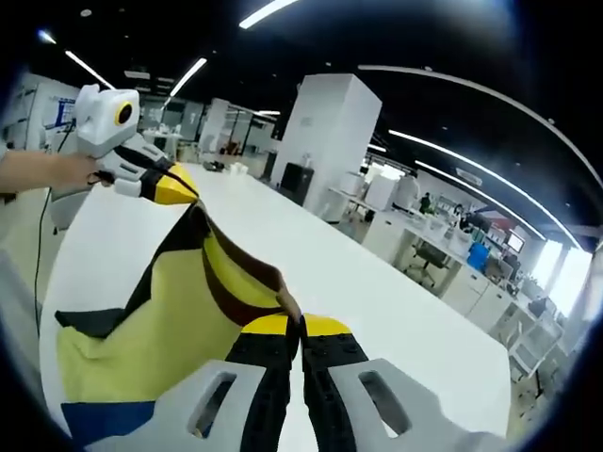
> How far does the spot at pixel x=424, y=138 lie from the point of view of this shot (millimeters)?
about 3857 mm
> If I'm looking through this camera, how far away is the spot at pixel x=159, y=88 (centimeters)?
about 417.0 cm
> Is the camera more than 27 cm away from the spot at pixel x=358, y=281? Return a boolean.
true
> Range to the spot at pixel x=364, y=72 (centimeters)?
about 226.0 cm
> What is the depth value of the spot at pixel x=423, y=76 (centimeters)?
about 167.4 cm
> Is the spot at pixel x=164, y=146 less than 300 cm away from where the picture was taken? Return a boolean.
false
